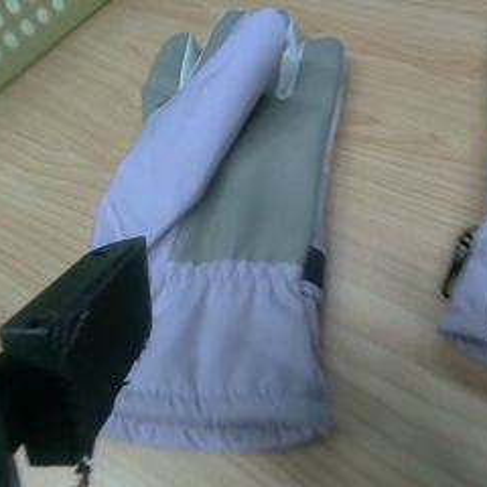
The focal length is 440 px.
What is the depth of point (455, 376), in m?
0.167
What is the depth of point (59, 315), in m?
0.065
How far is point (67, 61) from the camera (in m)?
0.304
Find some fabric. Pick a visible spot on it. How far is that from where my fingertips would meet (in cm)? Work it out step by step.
Where the fingertips would meet: pixel (313, 277), depth: about 11.2 cm
Fabric: pixel (216, 189), depth: about 19.2 cm
Ahead = object depth - fingertip depth = 19.2 - 11.2 = 8.0 cm
Right of the fingertips: about -3.6 cm
Down from the fingertips: about -3.2 cm
Total distance = sqrt(ahead^2 + right^2 + down^2) = sqrt(8.0^2 + (-3.6)^2 + (-3.2)^2) = 9.3 cm
